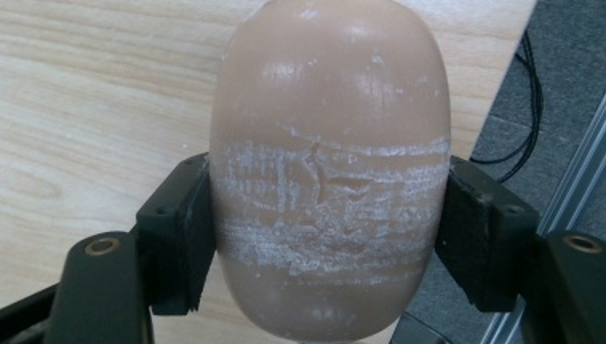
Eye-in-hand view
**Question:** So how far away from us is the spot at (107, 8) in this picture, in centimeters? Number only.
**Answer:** 11.4

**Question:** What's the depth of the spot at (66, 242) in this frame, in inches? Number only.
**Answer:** 5.6

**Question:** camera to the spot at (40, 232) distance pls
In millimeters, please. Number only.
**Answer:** 142

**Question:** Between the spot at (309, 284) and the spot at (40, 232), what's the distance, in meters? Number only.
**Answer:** 0.126

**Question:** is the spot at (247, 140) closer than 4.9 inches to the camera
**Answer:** yes

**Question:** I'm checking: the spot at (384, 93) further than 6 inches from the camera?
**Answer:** no

